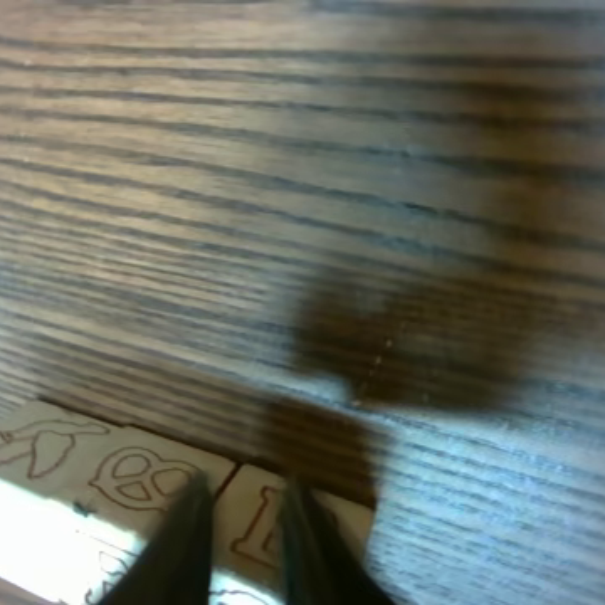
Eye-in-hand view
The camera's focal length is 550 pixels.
Distance from the fingertips to the block at [251, 498]: 19mm.
